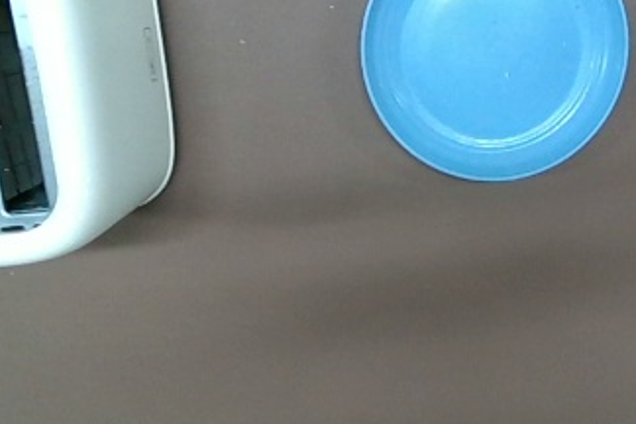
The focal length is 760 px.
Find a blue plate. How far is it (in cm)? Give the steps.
Pixel: (493, 30)
Edges: (362, 45), (627, 45)
Size in pixels = 627 - 362 = 265 px
Real size ≈ 19.8 cm
Depth = focal length * real size / size in pixels = 760 * 19.8 / 265 = 56.8 cm
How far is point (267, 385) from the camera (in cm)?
63.5
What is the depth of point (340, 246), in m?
0.613
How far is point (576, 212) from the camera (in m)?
0.615
